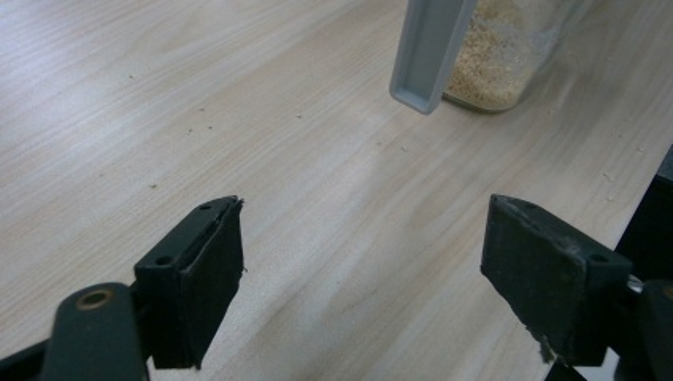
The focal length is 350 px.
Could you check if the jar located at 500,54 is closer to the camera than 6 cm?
Nope
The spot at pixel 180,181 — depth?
Roughly 15.5 cm
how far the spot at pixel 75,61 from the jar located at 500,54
Roughly 22.9 cm
